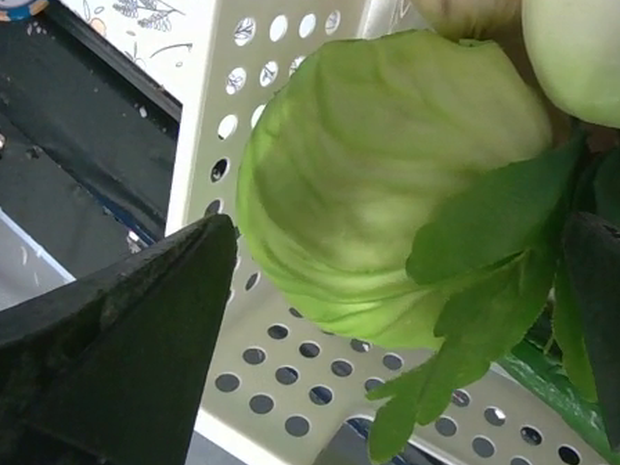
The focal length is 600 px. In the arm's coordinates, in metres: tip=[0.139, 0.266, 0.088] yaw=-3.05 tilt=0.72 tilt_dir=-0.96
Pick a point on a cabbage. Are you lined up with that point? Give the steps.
Cabbage: at (406, 111)
Going straight down, the gripper lands at: (398, 225)
Offset right in the picture ≈ 0.000 m
Offset up in the picture ≈ 0.028 m
Picture right, in the arm's axes = (cos(yaw), sin(yaw)) = (cos(-3.05), sin(-3.05)) = (-0.996, -0.091)
Picture up, in the arm's axes = (-sin(yaw), cos(yaw)) = (0.091, -0.996)
Move = offset right · picture right + offset up · picture up = 0.000 · (-0.996, -0.091) + 0.028 · (0.091, -0.996) = (0.003, -0.028) m
Target = tip + move = (0.139, 0.266) + (0.003, -0.028) = (0.142, 0.238) m
Distance to move = √(0.003² + (-0.028)²) = 0.028 m
Lined up (within 0.02 m)? 0.028 ≥ 0.02, so no
